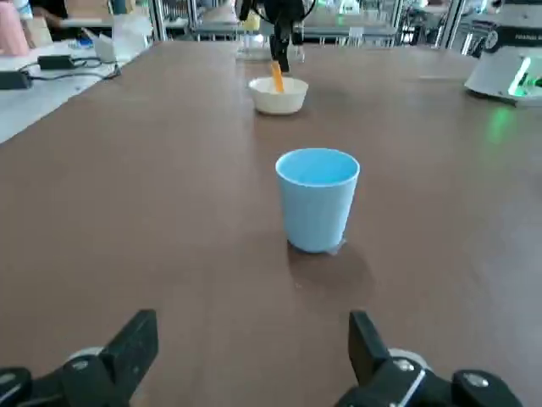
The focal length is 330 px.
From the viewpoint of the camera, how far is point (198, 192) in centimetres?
41.2

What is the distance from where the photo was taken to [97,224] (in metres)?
0.356

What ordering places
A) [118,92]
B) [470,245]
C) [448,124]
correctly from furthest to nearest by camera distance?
[118,92] → [448,124] → [470,245]

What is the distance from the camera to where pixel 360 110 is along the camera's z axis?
2.227ft

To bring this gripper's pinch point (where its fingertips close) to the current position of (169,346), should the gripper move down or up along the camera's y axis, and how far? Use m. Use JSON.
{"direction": "down", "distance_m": 0.051}

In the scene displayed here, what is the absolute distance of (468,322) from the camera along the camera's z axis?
26.2cm

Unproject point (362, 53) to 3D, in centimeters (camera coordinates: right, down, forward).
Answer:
(32.4, -55.4, 117.2)

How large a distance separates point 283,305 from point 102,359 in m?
0.182

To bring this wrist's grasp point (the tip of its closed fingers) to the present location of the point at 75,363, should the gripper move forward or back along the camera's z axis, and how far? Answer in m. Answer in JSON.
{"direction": "back", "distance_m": 0.060}

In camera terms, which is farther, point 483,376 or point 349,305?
point 349,305

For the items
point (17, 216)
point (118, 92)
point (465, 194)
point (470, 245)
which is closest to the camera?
point (470, 245)

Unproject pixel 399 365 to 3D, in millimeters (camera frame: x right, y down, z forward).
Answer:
(37, 46, 96)

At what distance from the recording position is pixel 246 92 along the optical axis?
758 mm

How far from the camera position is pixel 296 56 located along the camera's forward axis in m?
1.102

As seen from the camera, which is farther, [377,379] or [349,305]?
[349,305]

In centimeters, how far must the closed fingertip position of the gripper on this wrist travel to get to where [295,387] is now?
9.5

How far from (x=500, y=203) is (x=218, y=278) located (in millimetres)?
358

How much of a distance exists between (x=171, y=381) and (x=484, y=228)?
0.352 m

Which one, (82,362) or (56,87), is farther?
(56,87)

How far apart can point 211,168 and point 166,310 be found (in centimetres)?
24.2

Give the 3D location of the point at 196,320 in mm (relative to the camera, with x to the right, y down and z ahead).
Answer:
(-60, 88, 259)

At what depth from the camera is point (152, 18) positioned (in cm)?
125.1

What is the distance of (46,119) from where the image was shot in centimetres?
60.5

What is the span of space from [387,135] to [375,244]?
308 mm

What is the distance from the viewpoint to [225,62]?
1014 millimetres

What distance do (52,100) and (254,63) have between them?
1.846 feet

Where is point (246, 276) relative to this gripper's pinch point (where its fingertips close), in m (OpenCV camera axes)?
(-0.015, 0.011, 0.142)
